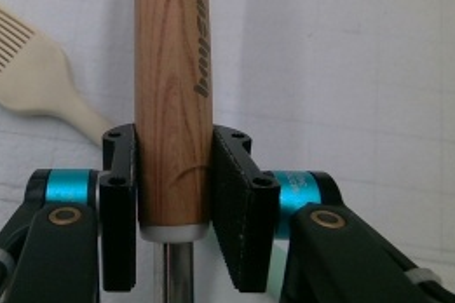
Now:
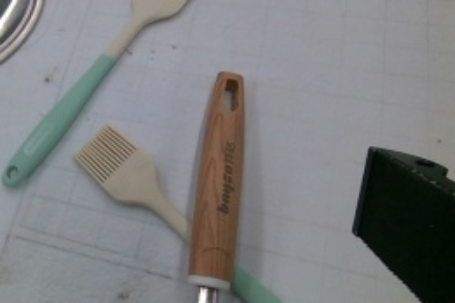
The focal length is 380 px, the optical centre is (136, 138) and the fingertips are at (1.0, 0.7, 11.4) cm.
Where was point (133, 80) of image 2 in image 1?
out of view
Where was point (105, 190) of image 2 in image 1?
out of view
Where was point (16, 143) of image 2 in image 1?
out of view
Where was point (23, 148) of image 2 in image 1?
out of view
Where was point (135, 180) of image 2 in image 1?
[35, 79]
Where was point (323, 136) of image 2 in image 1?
out of view
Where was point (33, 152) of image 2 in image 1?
out of view
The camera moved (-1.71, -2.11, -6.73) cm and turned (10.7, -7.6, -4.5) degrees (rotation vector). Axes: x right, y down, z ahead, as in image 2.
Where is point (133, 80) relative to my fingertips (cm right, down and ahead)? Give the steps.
Same point in image 1: out of view, so can't triangulate
Depth by eye ≈ 24.9 cm
Right of the camera = (x − centre x) × depth / focal length = (133 − 136) × 24.9 / 380 = -0.2 cm
Down from the camera = (y − centre y) × depth / focal length = (80 − 138) × 24.9 / 380 = -3.8 cm
Offset = (right, down, depth) − fingertips = (-0.2, -3.8, 24.9) − (1.0, 0.7, 11.4) = (-1.2, -4.5, 13.5) cm
If I closed now, would that point be between the fingertips? no
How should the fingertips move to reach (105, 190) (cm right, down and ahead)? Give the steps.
Same point in image 1: out of view, so can't triangulate
Depth by eye ≈ 22.4 cm
Right of the camera = (x − centre x) × depth / focal length = (105 − 136) × 22.4 / 380 = -1.8 cm
Down from the camera = (y − centre y) × depth / focal length = (190 − 138) × 22.4 / 380 = 3.1 cm
Offset = (right, down, depth) − fingertips = (-1.8, 3.1, 22.4) − (1.0, 0.7, 11.4) = (-2.8, 2.4, 11.0) cm
If I closed now, would that point be between the fingertips? no
